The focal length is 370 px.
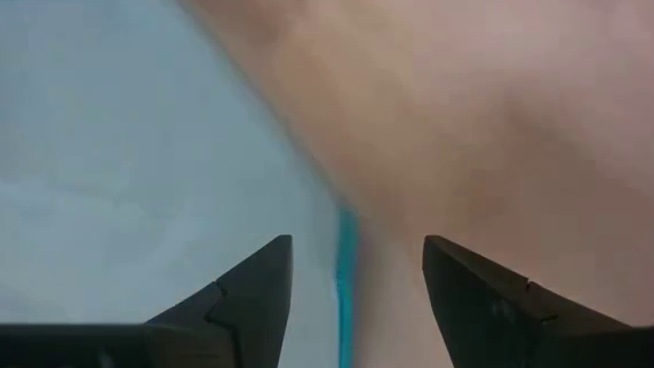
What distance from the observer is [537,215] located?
0.365ft

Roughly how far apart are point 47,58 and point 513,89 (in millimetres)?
213

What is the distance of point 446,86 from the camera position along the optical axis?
116mm

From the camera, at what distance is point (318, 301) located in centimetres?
14.4

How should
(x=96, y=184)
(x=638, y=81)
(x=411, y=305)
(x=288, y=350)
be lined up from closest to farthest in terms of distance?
(x=638, y=81) → (x=411, y=305) → (x=288, y=350) → (x=96, y=184)

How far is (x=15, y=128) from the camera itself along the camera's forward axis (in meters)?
0.20

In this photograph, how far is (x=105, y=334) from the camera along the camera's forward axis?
1.38 inches

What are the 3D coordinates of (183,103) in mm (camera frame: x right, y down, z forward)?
(-60, -34, 155)

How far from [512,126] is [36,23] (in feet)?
0.74

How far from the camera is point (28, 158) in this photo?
0.20m

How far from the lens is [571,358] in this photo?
2.02 inches

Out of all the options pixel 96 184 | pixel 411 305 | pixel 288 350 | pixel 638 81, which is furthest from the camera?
pixel 96 184

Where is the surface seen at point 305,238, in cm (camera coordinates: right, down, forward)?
(-0.8, 2.1, 14.2)

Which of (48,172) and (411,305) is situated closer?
(411,305)

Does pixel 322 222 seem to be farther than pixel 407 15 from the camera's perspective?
Yes

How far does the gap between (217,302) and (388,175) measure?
77 millimetres

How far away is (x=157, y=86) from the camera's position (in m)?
0.16

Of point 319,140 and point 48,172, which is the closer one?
point 319,140

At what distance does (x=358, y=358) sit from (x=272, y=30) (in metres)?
0.13

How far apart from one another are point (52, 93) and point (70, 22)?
0.124ft

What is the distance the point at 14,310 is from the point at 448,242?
0.893 ft

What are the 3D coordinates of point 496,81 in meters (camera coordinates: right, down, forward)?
(0.050, -0.030, 0.111)

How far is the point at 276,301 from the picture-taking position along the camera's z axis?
8.3 centimetres
